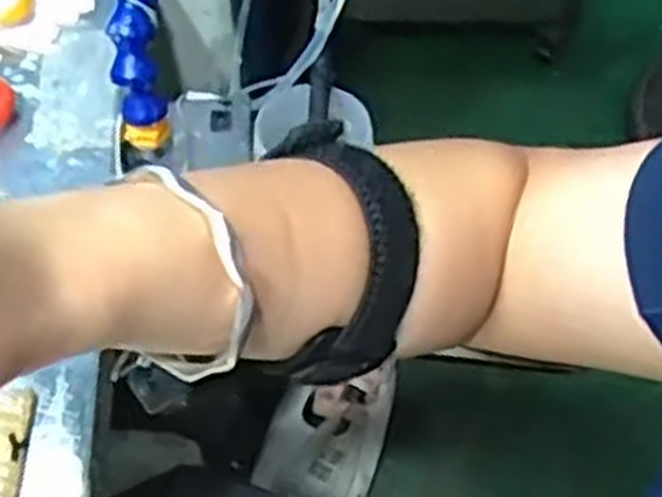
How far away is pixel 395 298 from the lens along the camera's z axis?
0.319m

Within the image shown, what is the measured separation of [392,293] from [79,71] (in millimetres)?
350

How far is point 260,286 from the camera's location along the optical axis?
277 millimetres

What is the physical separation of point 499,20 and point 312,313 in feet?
5.129

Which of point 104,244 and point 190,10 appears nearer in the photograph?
point 104,244

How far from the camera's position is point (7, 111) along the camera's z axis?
0.587m

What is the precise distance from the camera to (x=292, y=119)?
2.191 feet

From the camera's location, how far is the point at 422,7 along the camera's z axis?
1.738 metres

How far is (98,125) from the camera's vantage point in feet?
1.913

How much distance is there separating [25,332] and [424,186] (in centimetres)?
14.6

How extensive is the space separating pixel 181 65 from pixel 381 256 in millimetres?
514

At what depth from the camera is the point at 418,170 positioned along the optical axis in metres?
0.328

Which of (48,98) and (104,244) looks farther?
(48,98)

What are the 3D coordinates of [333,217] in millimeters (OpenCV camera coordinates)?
(1, -9, 302)

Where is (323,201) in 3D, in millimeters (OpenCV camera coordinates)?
(-2, -14, 304)

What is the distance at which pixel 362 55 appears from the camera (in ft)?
5.832

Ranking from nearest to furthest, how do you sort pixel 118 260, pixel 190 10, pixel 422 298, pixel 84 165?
pixel 118 260, pixel 422 298, pixel 84 165, pixel 190 10

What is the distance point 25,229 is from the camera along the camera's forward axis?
0.232 m

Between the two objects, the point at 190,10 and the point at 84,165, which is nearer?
the point at 84,165

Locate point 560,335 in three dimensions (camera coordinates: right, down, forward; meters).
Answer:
(0.078, 0.030, 0.342)

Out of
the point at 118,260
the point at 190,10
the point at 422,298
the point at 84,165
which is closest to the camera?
the point at 118,260

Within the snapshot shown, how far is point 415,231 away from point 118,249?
10.7 cm

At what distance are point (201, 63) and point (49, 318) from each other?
576mm
